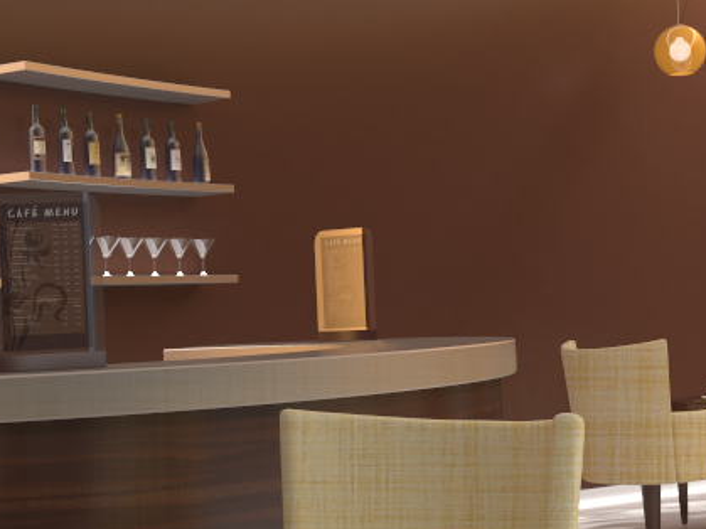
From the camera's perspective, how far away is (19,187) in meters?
6.36

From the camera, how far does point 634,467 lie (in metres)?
6.85

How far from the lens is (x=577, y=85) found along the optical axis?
8897 mm

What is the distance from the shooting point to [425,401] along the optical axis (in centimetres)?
386

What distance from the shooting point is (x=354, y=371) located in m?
3.59

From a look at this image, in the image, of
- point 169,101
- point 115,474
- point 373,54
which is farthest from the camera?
point 373,54

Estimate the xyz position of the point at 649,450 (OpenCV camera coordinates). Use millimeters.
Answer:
(1366, 858, 6820)

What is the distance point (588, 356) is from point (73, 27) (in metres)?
2.77

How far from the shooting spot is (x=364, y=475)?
290cm

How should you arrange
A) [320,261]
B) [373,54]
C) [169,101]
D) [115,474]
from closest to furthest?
[115,474] → [320,261] → [169,101] → [373,54]

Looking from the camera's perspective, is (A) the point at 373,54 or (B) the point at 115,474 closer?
(B) the point at 115,474

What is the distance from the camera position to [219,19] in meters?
7.40

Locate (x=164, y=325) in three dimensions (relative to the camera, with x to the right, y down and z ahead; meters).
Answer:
(-0.88, 0.29, 7.02)

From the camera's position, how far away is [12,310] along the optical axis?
3.51 m

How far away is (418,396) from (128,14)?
366 centimetres

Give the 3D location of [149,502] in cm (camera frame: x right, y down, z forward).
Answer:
(-45, 53, 336)

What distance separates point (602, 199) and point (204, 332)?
2.90 meters

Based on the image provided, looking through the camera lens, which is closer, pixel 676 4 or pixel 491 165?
pixel 491 165

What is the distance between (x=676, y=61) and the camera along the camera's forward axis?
8464 mm

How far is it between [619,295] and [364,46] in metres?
2.26

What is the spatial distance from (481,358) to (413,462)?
1.18 m

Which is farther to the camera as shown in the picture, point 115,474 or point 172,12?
point 172,12

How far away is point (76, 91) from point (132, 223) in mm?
651
